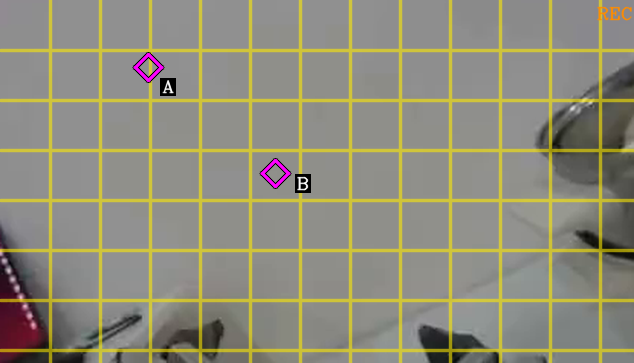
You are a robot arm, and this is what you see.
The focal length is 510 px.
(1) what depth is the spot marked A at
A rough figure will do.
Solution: About 70 centimetres.
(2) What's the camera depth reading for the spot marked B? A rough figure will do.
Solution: The depth is 72 centimetres.
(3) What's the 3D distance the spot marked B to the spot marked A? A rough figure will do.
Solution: approx 23 centimetres
